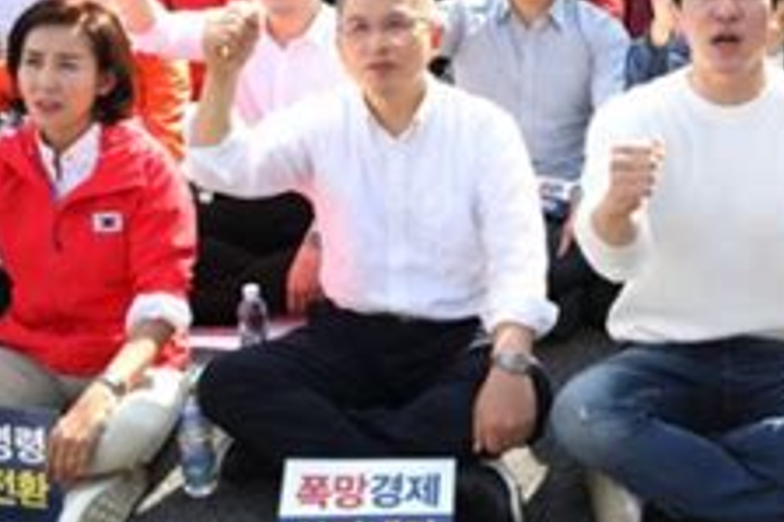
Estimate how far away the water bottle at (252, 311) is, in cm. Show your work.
Endpoints: (252, 283), (252, 344)
Actual size ≈ 17.6 cm
Size in pixels = 344 - 283 = 61 px
Focal length ≈ 1440 px
Distance from the camera = focal length * actual size / size in pixels = 1440 * 17.6 / 61 = 415.5 cm
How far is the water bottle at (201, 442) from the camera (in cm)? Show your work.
Endpoints: (192, 371), (203, 498)
Actual size ≈ 33.1 cm
Size in pixels = sqrt((203 - 192)^2 + (498 - 371)^2) = 127 px
Distance from the camera = focal length * actual size / size in pixels = 1440 * 33.1 / 127 = 375.3 cm
